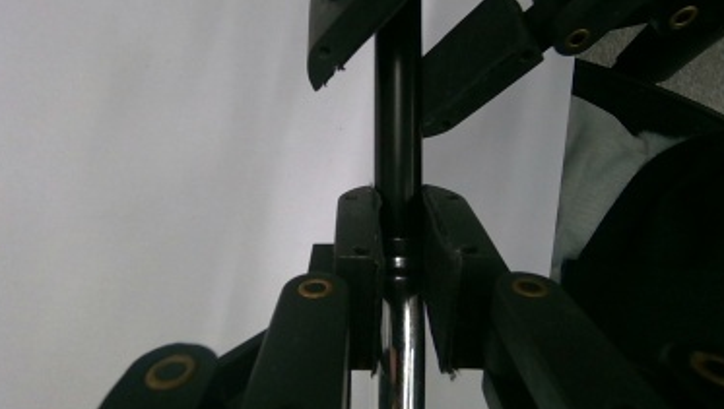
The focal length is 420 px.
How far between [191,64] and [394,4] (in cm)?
15.1

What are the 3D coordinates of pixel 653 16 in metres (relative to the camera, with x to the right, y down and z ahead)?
(0.063, -0.041, 0.091)

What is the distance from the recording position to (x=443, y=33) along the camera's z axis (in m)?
0.21

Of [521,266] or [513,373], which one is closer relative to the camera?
[513,373]

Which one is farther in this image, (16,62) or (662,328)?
(662,328)

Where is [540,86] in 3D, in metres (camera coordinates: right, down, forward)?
(0.092, -0.061, 0.216)

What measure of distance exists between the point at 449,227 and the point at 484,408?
139mm

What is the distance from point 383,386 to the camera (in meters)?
0.09

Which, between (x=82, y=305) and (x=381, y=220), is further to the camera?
(x=82, y=305)

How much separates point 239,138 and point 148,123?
41 millimetres

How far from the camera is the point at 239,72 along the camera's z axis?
197mm

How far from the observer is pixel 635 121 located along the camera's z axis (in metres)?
0.49

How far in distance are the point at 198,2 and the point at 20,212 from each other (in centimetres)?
12.4

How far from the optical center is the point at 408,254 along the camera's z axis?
0.09 metres

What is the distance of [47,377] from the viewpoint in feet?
0.54

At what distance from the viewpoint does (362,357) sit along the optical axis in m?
0.08

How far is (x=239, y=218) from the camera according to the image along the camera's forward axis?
7.32 inches

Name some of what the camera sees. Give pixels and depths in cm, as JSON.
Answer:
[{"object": "metal shaft", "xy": [400, 351], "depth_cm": 9.1}]
